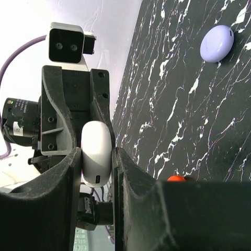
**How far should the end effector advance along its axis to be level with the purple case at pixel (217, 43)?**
17.6 cm more.

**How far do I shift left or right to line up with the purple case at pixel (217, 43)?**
Looks like 15.6 cm right.

